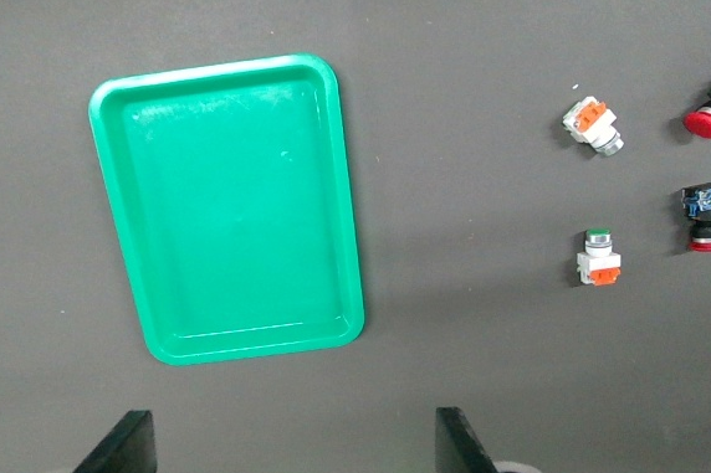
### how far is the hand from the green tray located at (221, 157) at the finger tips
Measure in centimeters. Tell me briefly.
43.2 cm from the fingertips.

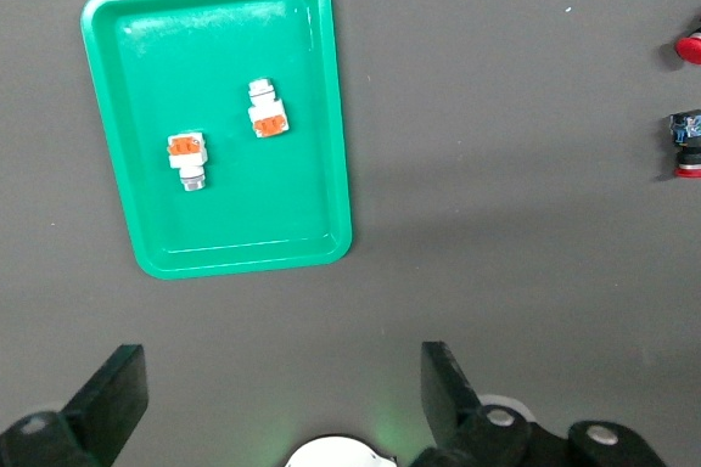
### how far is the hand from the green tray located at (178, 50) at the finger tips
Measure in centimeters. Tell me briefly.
44.9 cm from the fingertips.

